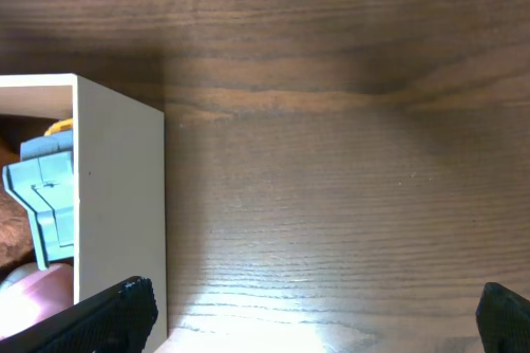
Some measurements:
The distance separating the brown toy from the fingertips is 23 cm.
